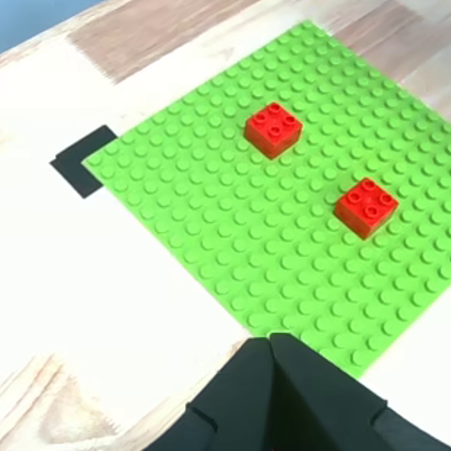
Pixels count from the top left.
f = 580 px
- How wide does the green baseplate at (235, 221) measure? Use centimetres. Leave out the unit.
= 25.5
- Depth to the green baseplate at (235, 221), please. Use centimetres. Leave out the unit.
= 41.7
